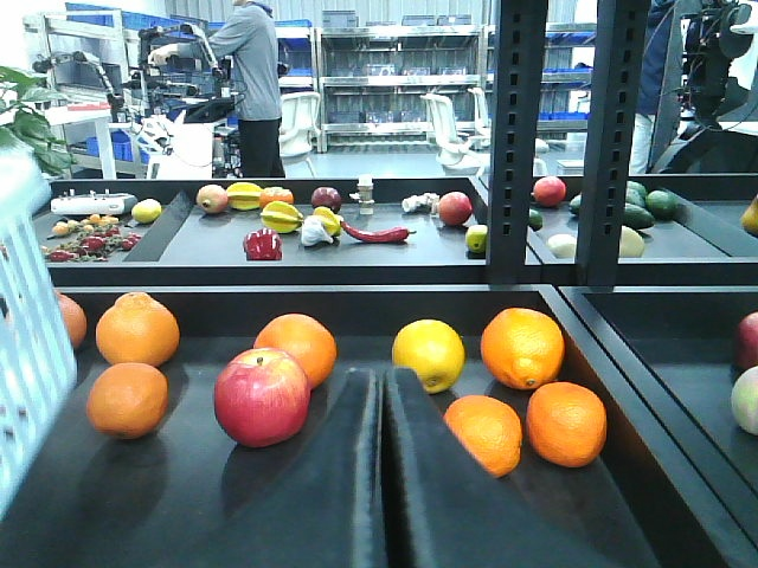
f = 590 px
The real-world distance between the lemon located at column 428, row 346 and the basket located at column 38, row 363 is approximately 0.37 metres.
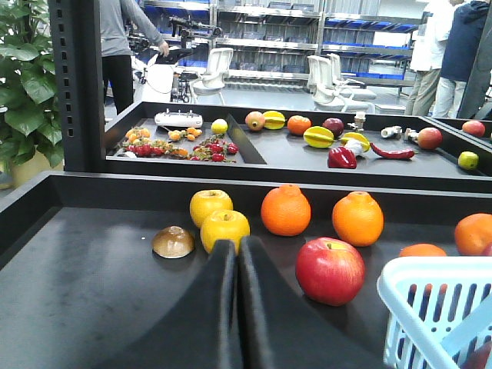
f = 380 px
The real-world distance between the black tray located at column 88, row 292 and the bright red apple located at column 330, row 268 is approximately 0.33 metres.
